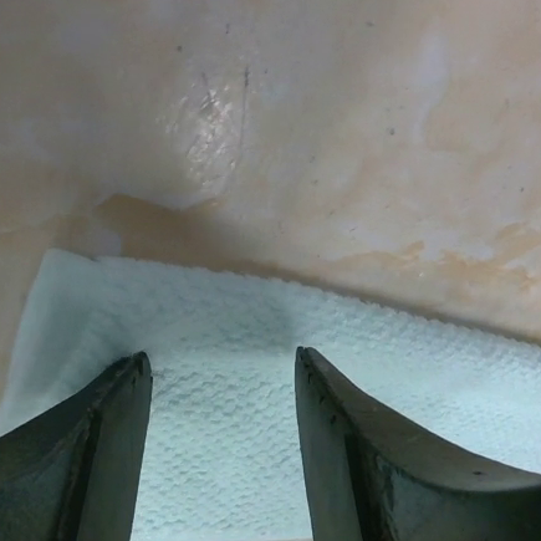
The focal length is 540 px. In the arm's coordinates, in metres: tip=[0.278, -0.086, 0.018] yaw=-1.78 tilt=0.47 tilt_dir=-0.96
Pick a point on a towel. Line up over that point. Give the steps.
Towel: pixel (537, 409)
Going straight down, the gripper lands at: (209, 345)
Gap right in the picture ≈ 0.153 m
Gap up in the picture ≈ -0.073 m
Picture right, in the arm's axes = (cos(yaw), sin(yaw)) = (cos(-1.78), sin(-1.78)) = (-0.208, -0.978)
Picture up, in the arm's axes = (-sin(yaw), cos(yaw)) = (0.978, -0.208)
Move = gap right * picture right + gap up * picture up = 0.153 * (-0.208, -0.978) + (-0.073) * (0.978, -0.208) = (-0.103, -0.134) m
Goal = tip + move = (0.278, -0.086) + (-0.103, -0.134) = (0.175, -0.220) m
Length of the move = sqrt((-0.103)^2 + (-0.134)^2) = 0.169 m
Lined up to begin with (within 0.02 m)? 0.169 >= 0.02, so no
